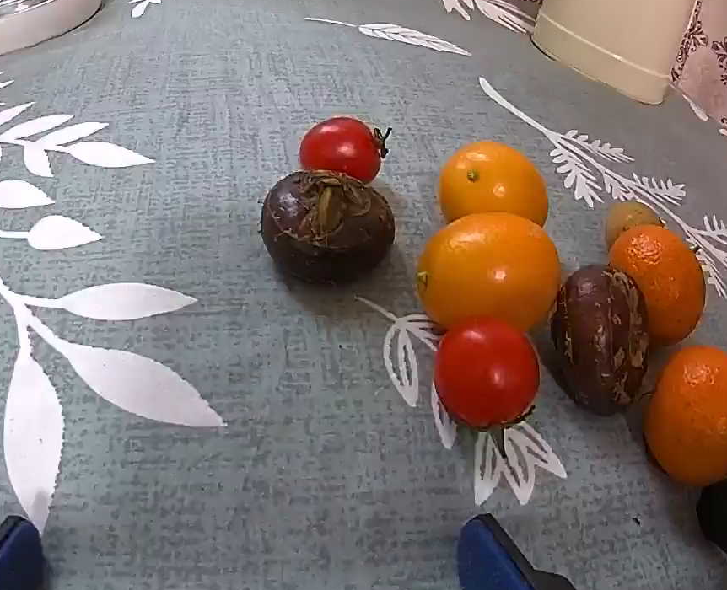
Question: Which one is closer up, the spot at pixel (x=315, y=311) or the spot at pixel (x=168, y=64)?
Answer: the spot at pixel (x=315, y=311)

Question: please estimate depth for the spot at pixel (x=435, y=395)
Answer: 13.8 cm

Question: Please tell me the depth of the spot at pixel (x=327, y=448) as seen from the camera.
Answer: 12.2 cm

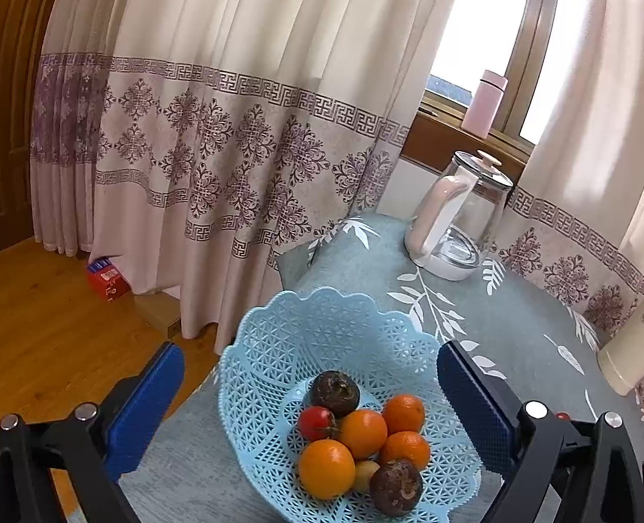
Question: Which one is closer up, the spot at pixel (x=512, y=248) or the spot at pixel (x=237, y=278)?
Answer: the spot at pixel (x=512, y=248)

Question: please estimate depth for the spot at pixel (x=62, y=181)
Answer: 92.9 cm

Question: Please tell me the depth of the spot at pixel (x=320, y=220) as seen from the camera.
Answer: 73.1 cm

